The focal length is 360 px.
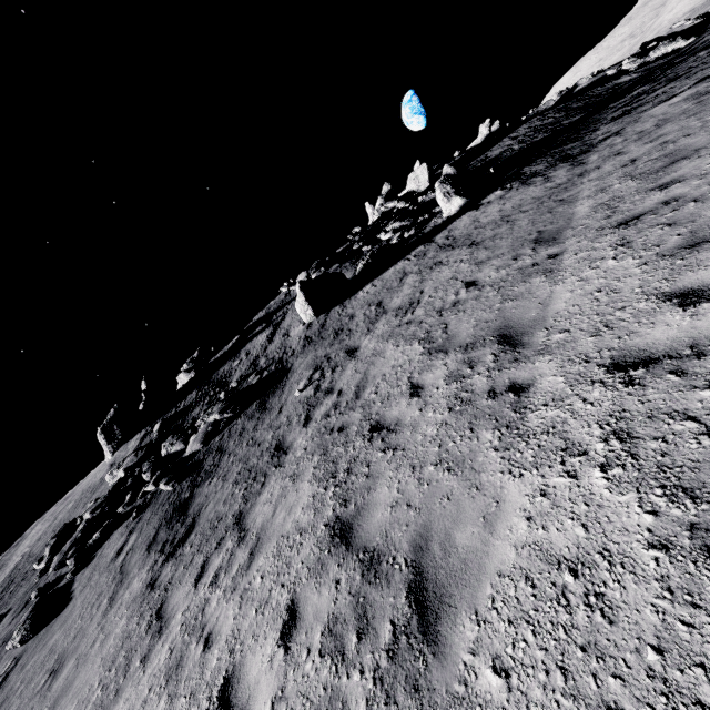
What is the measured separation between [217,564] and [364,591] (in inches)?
183

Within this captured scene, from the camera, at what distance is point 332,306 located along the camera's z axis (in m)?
18.0

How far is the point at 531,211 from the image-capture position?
1122 centimetres

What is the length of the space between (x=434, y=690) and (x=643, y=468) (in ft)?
7.58

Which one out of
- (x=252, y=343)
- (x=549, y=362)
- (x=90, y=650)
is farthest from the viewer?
(x=252, y=343)

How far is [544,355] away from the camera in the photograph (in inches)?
195

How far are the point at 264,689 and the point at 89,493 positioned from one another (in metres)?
20.1

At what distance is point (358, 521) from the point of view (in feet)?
16.0

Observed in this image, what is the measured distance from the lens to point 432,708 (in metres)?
2.59

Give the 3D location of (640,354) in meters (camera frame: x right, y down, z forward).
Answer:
(2.95, -0.01, 3.66)

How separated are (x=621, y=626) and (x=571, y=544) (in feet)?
2.04

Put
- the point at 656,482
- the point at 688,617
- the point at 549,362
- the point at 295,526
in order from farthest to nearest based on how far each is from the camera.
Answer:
the point at 295,526, the point at 549,362, the point at 656,482, the point at 688,617

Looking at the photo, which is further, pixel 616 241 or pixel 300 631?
pixel 616 241

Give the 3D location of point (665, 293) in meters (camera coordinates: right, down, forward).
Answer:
(3.60, -0.71, 4.12)

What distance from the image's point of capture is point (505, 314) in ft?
22.3

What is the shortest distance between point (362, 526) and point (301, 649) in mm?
1445

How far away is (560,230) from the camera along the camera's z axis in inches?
330

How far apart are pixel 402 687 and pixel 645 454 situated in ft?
8.78

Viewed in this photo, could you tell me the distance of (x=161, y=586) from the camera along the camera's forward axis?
26.4 ft

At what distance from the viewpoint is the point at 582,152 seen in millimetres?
13562

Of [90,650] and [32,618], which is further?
[32,618]

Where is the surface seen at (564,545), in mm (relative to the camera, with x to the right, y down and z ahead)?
(1620, 1474, 2750)

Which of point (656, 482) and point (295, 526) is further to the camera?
point (295, 526)
